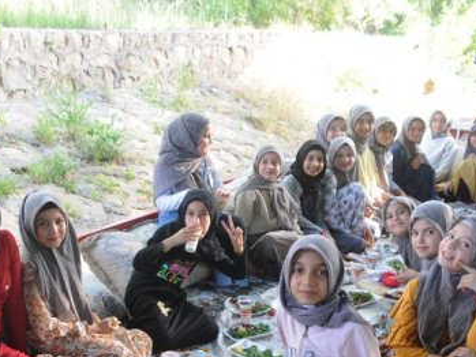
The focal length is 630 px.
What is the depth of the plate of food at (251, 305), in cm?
454.3
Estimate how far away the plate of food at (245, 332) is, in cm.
422.3
